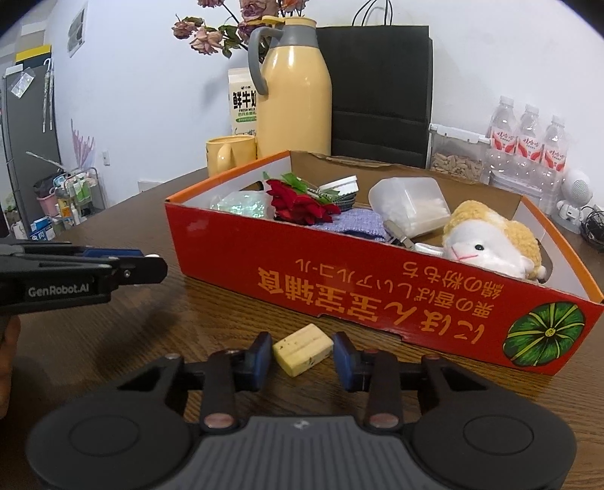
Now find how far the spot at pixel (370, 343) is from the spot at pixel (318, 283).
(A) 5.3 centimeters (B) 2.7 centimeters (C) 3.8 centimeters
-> A
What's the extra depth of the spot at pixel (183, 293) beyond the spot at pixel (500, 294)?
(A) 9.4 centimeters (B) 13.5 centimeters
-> A
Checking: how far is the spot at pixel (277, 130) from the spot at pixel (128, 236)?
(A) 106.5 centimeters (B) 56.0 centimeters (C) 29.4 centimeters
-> C
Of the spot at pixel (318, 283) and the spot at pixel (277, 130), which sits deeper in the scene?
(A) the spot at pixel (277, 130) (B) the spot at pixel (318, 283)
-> A
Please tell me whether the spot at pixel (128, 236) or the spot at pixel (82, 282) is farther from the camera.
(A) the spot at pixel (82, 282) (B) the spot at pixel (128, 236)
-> B
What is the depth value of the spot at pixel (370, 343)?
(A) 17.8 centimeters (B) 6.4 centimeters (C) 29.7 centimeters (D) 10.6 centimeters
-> A
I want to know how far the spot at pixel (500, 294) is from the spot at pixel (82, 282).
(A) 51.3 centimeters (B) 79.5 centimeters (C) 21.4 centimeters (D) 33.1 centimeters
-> C
